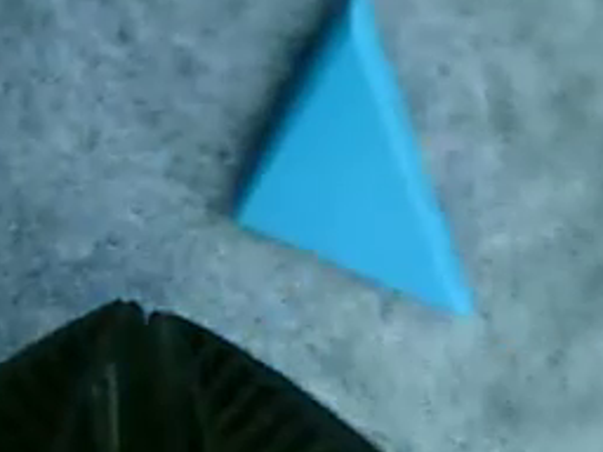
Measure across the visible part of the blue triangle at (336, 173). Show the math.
True span ≈ 2.5 cm
Endpoints: (232, 209), (417, 146)
Span in the image = √((417 − 232)² + (209 − 146)²) = 195 px
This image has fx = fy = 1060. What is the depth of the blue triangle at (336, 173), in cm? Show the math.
Depth = focal length × true span ÷ span in the image = 1060 × 2.5 ÷ 195 = 13.6 cm
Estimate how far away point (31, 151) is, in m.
0.139
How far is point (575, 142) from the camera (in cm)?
13.0
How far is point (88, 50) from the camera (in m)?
0.130
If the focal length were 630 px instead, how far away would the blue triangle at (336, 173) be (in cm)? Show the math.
Depth = focal length × true span ÷ span in the image = 630 × 2.5 ÷ 195 = 8.1 cm
